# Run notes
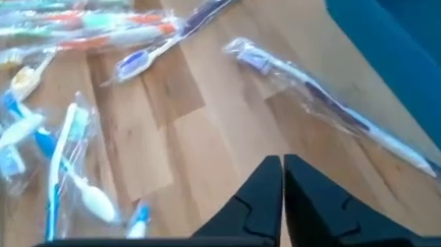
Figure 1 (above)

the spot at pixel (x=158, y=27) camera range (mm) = 321
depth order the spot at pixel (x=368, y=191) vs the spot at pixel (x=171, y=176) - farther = spot at pixel (x=171, y=176)
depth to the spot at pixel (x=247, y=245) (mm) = 35
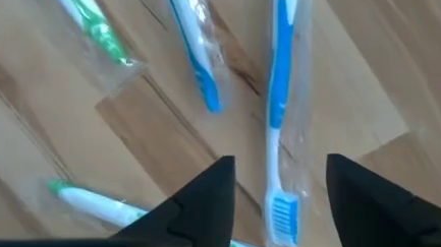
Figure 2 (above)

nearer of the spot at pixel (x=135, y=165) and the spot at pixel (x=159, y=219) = spot at pixel (x=159, y=219)
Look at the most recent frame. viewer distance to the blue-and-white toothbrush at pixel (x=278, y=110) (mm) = 155
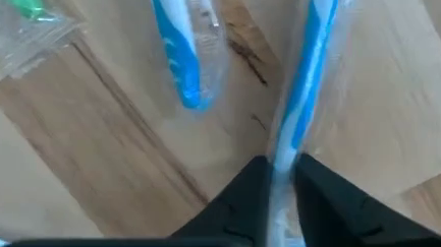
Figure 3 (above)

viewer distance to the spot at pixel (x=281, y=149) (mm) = 95
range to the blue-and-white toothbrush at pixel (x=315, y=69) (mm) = 87
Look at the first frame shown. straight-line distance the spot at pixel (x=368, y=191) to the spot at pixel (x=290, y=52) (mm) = 129
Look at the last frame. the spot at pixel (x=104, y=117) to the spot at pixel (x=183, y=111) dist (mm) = 26
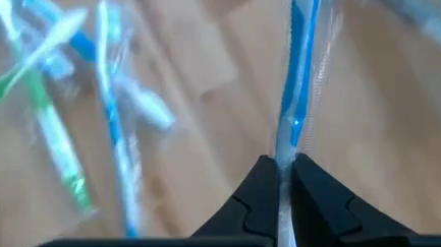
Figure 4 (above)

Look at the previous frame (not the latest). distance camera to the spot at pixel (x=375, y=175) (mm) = 101
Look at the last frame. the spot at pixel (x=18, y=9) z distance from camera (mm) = 267
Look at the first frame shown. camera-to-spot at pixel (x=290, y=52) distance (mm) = 274
